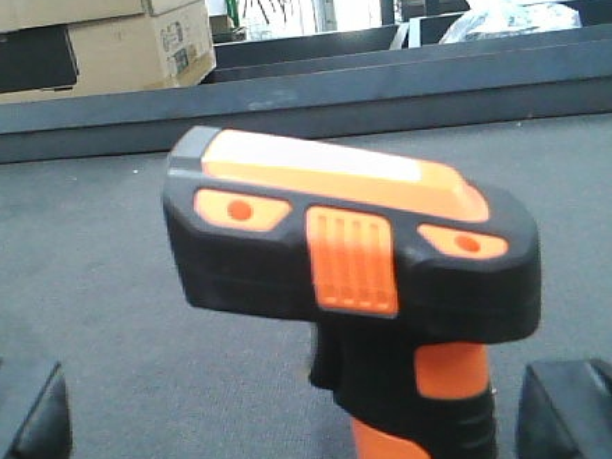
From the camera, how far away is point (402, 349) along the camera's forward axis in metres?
0.199

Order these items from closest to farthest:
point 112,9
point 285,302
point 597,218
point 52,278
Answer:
point 285,302, point 597,218, point 52,278, point 112,9

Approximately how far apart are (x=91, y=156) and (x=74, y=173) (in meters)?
0.063

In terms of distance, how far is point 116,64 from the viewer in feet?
2.826

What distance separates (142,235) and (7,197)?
244 millimetres

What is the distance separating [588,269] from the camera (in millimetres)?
464

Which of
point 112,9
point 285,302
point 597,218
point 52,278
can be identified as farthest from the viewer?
point 112,9

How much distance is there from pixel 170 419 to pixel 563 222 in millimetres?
327

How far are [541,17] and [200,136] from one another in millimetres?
1412

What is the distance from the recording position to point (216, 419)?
378 mm

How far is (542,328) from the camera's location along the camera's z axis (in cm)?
41.2

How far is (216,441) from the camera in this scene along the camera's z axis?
1.188 feet

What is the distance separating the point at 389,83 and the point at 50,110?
421 millimetres

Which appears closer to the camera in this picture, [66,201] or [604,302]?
[604,302]

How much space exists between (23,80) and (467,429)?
32.56 inches

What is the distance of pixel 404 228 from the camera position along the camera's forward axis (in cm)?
17.8

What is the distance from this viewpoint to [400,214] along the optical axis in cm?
18.2

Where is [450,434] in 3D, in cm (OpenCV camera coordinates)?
(4.4, 6.2, 21.0)

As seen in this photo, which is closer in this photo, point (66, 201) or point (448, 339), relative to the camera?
point (448, 339)

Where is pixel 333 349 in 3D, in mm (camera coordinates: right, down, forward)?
(9, 37, 211)

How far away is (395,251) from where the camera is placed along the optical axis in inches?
6.83

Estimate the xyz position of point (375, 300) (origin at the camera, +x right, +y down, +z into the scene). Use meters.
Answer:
(0.018, 0.018, 0.177)
